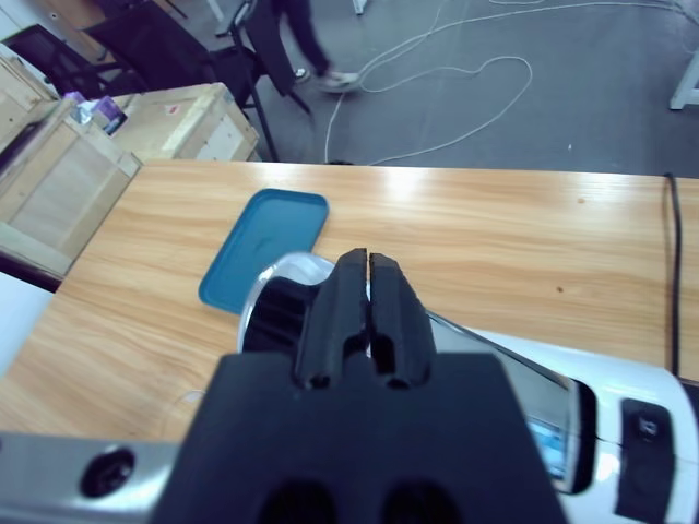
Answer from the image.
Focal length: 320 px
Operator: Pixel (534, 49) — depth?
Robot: Roughly 1698 mm.
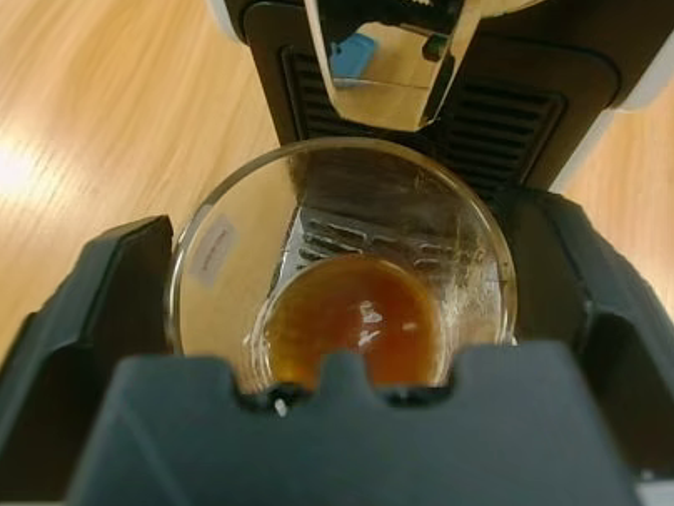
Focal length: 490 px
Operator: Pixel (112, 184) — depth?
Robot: Roughly 243 mm.
